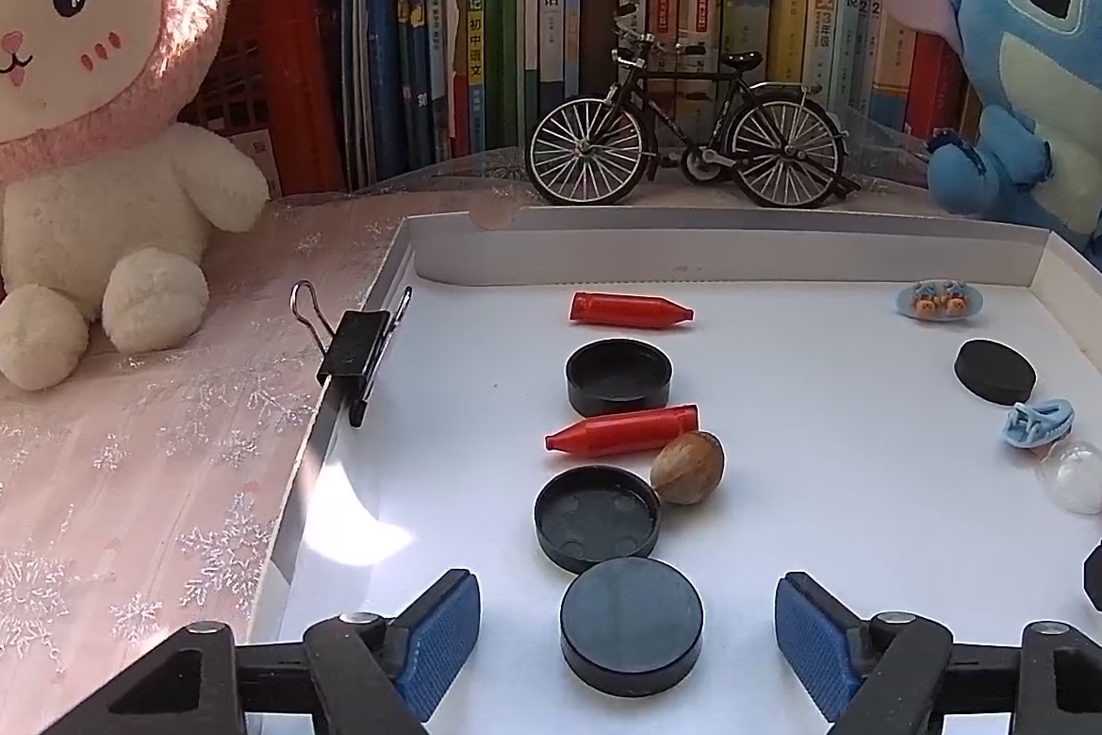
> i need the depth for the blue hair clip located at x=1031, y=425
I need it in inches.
8.3 inches
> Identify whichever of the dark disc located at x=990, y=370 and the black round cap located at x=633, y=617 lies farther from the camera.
the dark disc
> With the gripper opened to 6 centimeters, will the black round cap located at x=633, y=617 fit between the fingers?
yes
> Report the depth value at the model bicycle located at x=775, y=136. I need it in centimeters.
36.4 centimeters
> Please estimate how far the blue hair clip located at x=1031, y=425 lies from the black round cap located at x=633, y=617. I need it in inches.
6.0 inches
